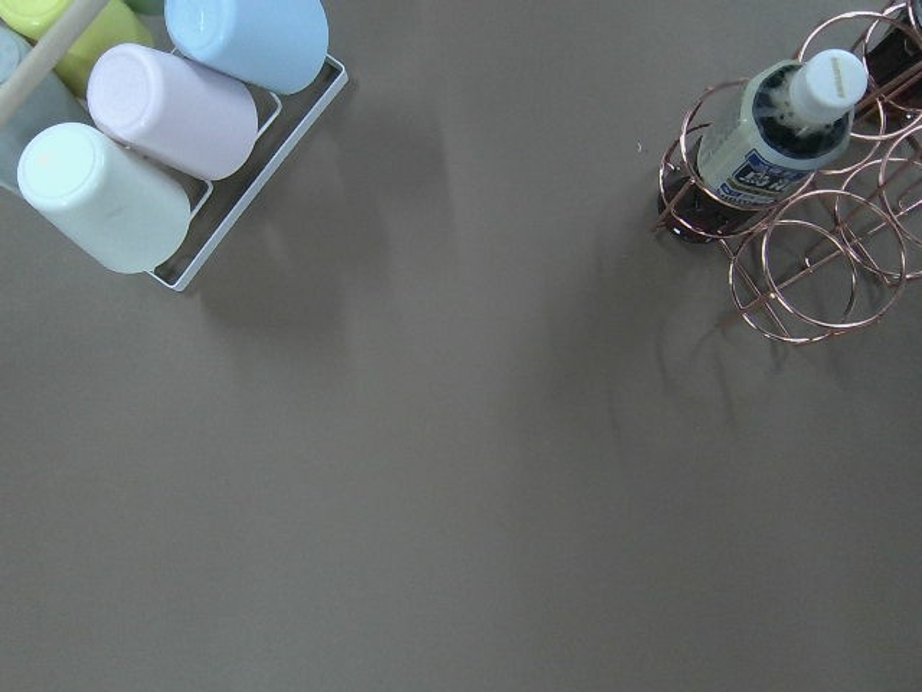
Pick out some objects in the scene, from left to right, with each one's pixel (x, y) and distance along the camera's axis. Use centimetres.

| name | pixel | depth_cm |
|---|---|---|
| white plastic cup | [52, 103] | 42.9 |
| white plastic cup | [120, 208] | 40.7 |
| white plastic cup | [190, 117] | 41.8 |
| light blue cup | [280, 46] | 43.4 |
| bottle with white cap | [793, 120] | 34.7 |
| copper wire bottle rack | [827, 260] | 51.7 |

